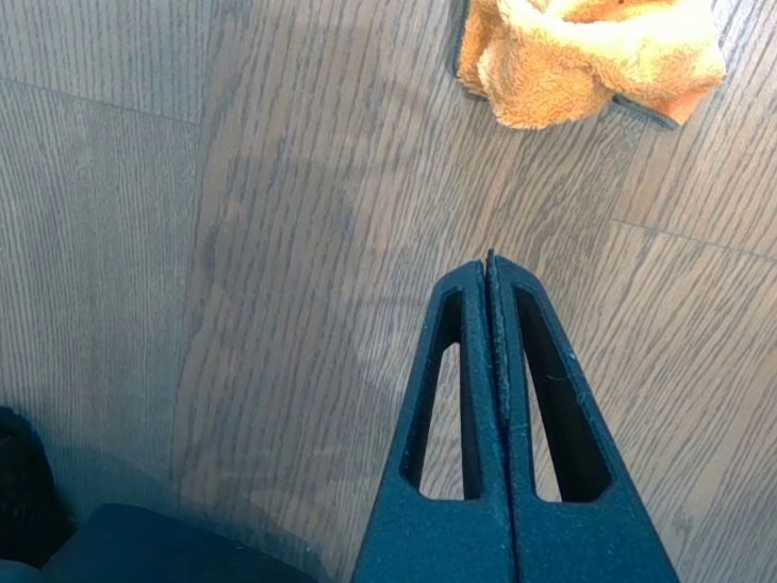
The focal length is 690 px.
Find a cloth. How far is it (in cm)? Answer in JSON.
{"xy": [587, 20], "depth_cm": 32.1}
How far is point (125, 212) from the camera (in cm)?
43.9
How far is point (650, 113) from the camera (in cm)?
39.5
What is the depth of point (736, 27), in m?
0.372
